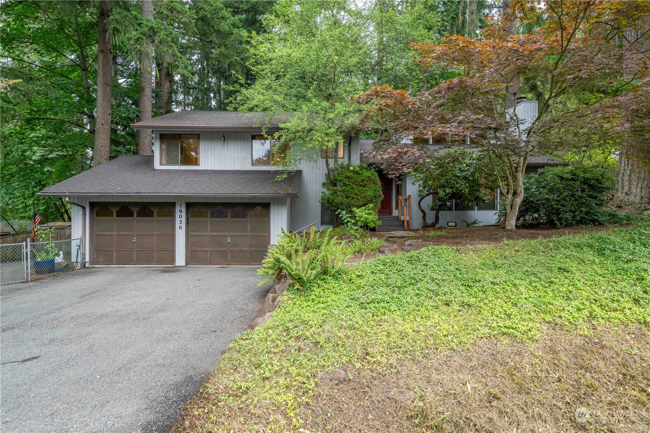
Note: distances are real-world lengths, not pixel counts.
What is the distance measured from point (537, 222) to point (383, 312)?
6.85m

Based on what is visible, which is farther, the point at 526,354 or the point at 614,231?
the point at 614,231

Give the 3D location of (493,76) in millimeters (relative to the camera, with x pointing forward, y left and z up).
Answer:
(6070, -3404, 2831)

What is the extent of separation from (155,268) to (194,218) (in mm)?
1920

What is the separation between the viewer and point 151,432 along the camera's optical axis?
2.49 m

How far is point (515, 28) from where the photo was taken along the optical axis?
11398 millimetres

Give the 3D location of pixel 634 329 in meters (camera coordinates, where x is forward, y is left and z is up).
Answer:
(3.18, -3.27, -1.19)

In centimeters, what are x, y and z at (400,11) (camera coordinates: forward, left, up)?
(1203, -301, 820)

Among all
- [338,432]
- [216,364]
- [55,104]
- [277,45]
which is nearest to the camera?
[338,432]

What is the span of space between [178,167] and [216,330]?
7905 mm

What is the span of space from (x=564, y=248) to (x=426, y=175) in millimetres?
4397

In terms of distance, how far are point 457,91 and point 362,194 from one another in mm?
3743

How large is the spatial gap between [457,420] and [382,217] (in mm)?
9953

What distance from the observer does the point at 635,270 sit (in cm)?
436

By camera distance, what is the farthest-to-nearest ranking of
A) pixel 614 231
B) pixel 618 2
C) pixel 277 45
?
pixel 277 45, pixel 614 231, pixel 618 2

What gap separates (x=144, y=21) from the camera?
10859 millimetres

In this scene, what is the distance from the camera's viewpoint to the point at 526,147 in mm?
6340

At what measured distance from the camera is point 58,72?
1362cm

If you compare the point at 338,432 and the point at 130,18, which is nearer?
the point at 338,432

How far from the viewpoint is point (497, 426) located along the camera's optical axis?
223cm

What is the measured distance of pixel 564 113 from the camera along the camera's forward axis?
20.9 feet

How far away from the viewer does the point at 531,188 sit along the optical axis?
8383 millimetres

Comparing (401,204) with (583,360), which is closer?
(583,360)
